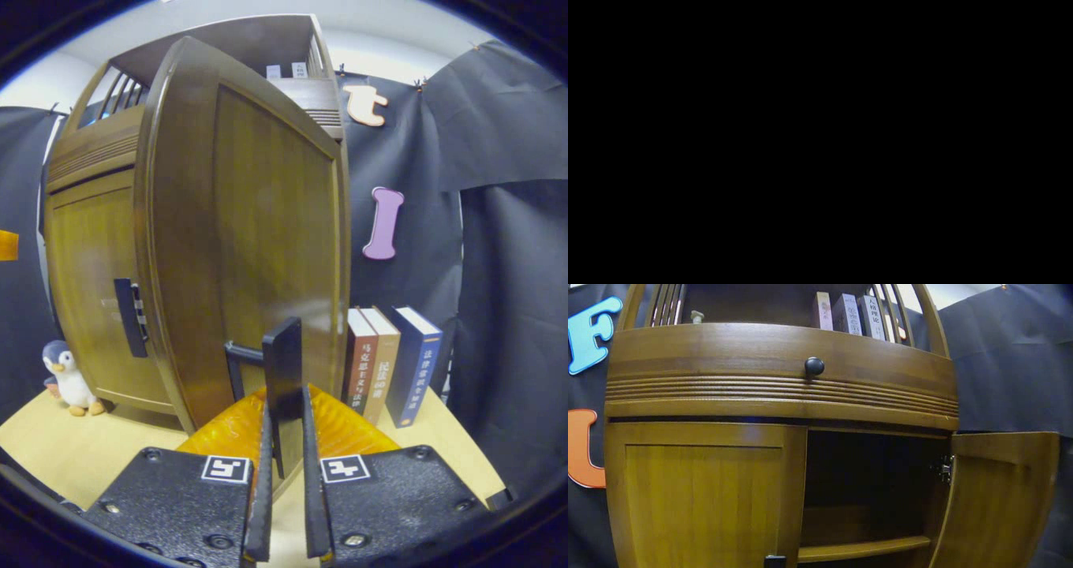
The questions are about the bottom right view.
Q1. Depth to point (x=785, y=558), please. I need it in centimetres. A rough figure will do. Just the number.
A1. 30

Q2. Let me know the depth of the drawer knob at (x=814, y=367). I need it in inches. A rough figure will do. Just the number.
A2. 12

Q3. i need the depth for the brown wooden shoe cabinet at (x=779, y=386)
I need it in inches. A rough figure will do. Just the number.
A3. 12

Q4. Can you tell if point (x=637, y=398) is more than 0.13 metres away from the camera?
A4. yes

